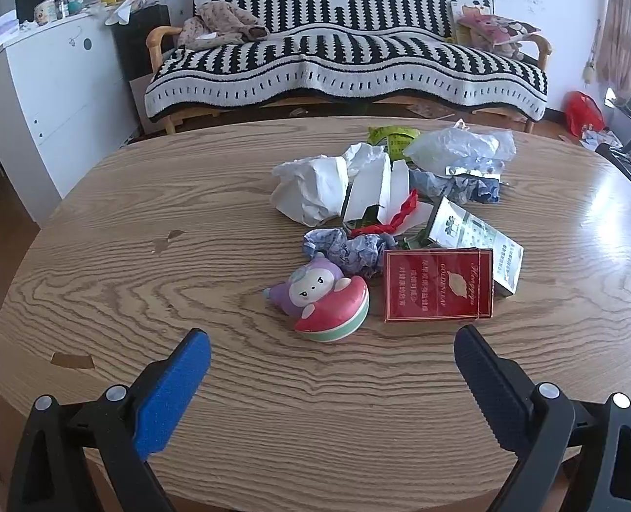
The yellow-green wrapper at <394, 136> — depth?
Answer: About 0.370 metres from the camera.
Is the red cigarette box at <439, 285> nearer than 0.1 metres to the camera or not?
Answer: no
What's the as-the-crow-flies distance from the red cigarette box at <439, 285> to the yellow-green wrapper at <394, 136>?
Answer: It comes to 0.239 metres.
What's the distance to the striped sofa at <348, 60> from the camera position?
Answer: The camera is 0.869 metres from the striped sofa at <348, 60>.
